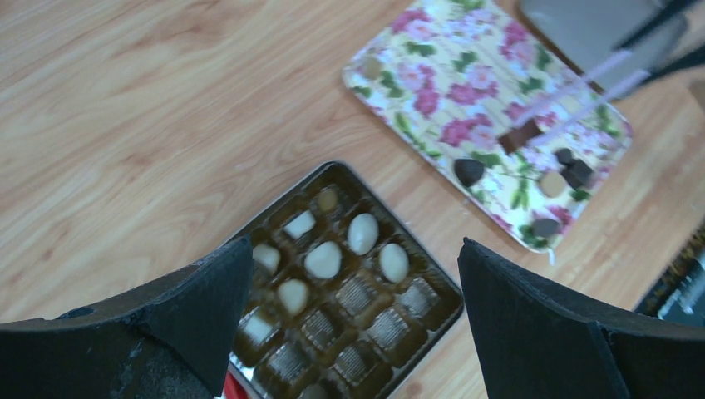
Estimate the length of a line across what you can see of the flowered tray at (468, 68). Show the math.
Real size ≈ 29.9 cm
Edge pixels: (394, 21), (590, 197)
Size in the image = √((590 - 394)² + (197 - 21)²) = 263 px
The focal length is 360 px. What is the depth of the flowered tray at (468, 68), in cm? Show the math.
Distance from the camera = focal length · real size / size in the image = 360 · 29.9 / 263 = 40.9 cm
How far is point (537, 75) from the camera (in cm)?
43.5
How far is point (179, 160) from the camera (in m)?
0.36
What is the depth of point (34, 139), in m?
0.34
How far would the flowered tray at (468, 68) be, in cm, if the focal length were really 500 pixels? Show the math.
Distance from the camera = focal length · real size / size in the image = 500 · 29.9 / 263 = 56.8 cm
